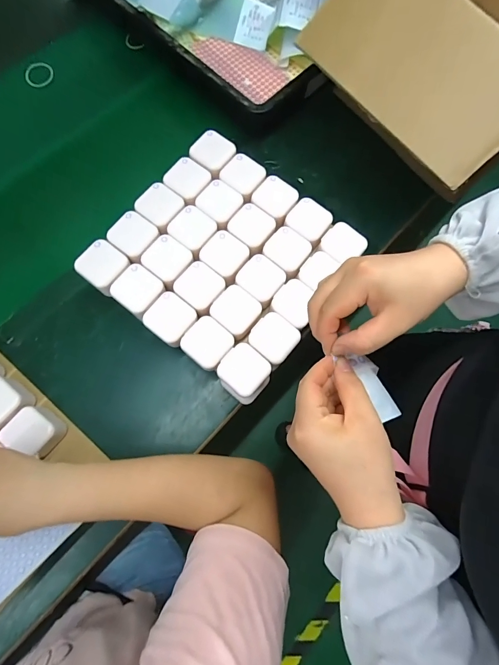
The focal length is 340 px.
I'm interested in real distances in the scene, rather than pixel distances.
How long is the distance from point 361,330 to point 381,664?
0.223 metres

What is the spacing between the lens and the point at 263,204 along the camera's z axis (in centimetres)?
46.9

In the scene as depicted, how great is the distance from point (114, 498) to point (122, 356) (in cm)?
21.7

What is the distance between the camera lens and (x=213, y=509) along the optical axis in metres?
0.330

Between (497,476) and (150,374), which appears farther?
(150,374)

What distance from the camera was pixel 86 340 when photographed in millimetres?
489

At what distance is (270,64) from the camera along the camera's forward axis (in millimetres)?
610

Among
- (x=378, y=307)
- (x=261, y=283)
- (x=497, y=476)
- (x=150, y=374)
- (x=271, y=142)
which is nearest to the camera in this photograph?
(x=497, y=476)

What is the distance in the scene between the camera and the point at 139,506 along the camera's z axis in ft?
1.072

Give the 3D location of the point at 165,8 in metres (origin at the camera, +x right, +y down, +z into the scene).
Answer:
(-0.156, -0.601, 0.624)

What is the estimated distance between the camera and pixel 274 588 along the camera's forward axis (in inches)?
11.82

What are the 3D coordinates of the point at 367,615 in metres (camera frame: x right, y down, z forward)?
(0.074, 0.177, 0.211)

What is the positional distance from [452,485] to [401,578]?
15.6cm

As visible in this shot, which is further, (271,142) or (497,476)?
(271,142)

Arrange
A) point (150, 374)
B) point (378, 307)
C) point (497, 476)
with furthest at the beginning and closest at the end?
point (150, 374) → point (378, 307) → point (497, 476)

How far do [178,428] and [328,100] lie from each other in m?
0.577

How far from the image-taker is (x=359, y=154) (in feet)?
1.936

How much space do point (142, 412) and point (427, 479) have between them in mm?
358

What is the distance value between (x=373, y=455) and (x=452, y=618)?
10.6 cm

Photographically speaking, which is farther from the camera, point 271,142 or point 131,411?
point 271,142

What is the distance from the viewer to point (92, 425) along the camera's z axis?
0.465 metres

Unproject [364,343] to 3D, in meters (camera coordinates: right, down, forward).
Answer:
(0.090, 0.009, 0.263)

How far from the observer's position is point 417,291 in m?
0.249
